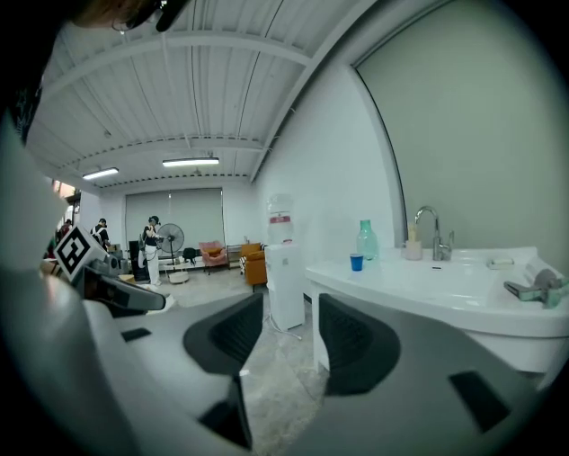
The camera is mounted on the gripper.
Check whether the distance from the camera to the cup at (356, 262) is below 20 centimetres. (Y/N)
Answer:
N
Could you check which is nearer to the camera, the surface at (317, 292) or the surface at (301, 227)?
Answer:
The surface at (317, 292)
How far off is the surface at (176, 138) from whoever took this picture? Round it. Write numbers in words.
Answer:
Two hundred four centimetres
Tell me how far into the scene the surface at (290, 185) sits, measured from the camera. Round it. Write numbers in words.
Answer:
One hundred ninety-five centimetres
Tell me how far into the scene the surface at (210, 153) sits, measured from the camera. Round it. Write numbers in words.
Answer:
Two hundred eighty-one centimetres
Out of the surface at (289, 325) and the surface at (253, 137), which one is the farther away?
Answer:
The surface at (253, 137)
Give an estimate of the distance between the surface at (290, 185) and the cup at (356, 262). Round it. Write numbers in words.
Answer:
One hundred sixty centimetres
